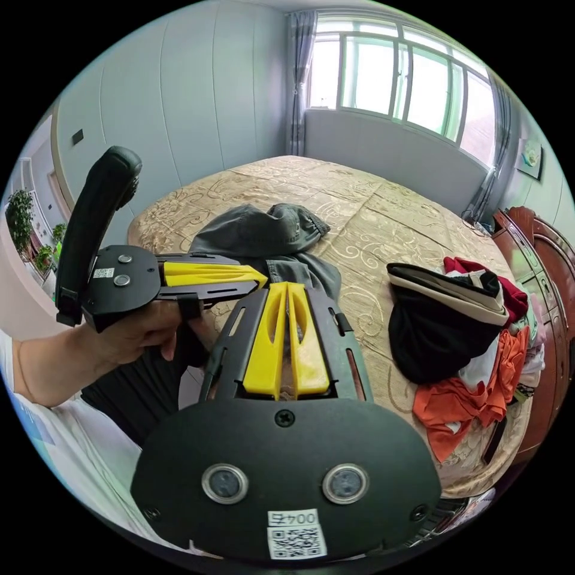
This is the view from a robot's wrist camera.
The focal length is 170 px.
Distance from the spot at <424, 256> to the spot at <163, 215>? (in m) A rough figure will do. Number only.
1.50
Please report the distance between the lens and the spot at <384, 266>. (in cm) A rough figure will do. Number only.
59
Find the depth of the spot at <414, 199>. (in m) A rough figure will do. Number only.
1.12
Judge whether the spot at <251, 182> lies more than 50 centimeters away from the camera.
yep
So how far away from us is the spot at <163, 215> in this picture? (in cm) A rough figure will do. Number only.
83
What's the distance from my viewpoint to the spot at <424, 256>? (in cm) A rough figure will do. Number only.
64
